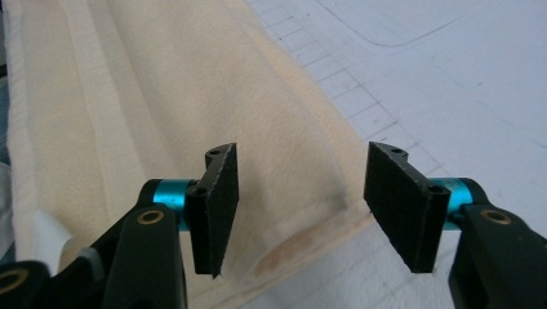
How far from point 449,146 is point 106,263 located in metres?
0.19

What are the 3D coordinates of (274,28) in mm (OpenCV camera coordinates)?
(1, -109, 243)

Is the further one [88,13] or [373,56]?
[88,13]

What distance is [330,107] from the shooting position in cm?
19.3

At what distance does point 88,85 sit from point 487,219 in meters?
0.27

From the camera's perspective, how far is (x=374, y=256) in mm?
147

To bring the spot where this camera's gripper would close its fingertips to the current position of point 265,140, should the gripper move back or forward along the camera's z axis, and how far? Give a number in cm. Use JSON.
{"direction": "forward", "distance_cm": 2.9}

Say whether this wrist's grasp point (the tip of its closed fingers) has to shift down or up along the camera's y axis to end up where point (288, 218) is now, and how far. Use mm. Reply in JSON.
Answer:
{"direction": "down", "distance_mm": 21}

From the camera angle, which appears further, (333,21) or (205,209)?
(333,21)

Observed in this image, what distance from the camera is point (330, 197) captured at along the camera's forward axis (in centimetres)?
12.7

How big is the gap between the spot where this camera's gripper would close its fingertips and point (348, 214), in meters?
0.06

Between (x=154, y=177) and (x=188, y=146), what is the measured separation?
0.03 meters

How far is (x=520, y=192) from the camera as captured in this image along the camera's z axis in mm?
159

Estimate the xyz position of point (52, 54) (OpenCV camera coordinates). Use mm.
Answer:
(-198, -89, 249)

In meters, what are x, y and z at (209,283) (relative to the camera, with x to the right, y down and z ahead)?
(-0.032, 0.066, 0.142)

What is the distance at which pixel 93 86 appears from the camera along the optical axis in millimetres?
224

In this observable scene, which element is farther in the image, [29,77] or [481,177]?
[29,77]

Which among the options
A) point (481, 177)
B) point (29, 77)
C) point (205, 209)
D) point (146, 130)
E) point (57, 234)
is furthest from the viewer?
point (29, 77)

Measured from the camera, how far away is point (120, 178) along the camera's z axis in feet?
0.59

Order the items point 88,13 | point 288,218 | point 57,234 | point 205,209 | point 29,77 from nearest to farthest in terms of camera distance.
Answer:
1. point 205,209
2. point 288,218
3. point 57,234
4. point 29,77
5. point 88,13

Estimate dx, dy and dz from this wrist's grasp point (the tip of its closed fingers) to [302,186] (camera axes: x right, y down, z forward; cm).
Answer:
(0.4, 0.8, 1.2)

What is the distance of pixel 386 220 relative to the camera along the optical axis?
0.09 m

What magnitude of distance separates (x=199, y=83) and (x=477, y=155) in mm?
180

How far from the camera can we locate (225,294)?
14.1 cm

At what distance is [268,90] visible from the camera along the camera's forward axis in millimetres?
160

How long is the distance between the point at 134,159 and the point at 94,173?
0.087ft

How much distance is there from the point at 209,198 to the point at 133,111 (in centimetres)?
16.8
